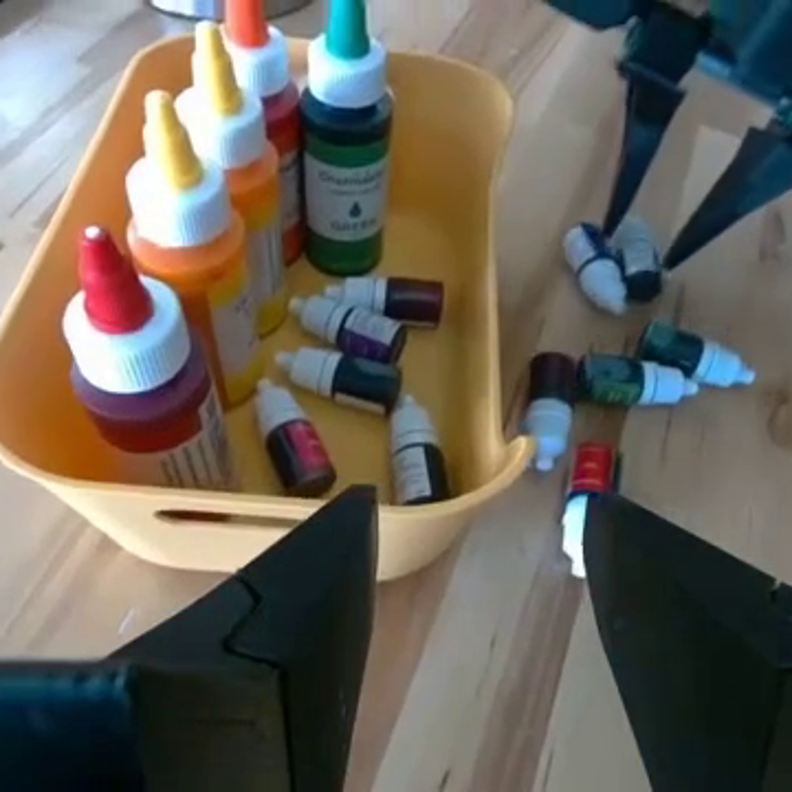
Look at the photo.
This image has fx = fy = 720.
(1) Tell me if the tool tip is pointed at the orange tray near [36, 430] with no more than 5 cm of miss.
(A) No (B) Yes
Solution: (A)
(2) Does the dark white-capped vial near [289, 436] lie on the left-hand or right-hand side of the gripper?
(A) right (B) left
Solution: (B)
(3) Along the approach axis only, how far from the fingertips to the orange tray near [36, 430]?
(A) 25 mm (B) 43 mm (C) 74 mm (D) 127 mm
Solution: (C)
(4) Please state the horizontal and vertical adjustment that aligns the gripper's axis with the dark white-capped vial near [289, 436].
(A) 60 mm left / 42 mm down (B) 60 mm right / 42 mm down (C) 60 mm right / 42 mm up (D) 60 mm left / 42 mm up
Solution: (A)
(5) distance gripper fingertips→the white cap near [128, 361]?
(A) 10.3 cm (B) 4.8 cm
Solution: (A)
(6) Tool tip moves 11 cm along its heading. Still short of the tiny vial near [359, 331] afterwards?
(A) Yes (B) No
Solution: (A)
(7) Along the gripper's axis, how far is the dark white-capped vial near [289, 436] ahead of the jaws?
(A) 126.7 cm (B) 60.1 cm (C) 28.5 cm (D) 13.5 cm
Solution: (D)
